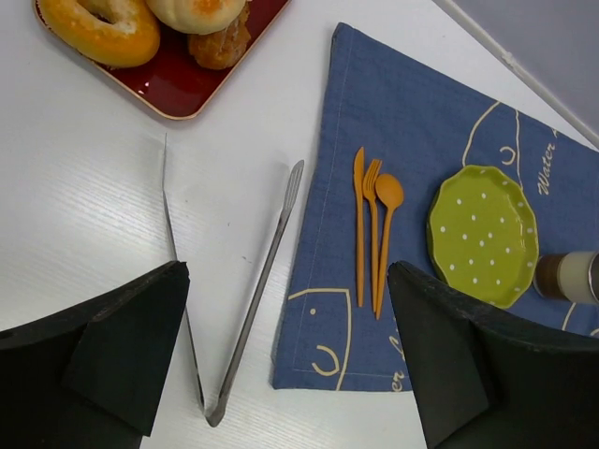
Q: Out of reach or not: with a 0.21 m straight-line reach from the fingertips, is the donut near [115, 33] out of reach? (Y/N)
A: Y.
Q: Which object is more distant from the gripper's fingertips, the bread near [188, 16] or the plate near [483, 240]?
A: The plate.
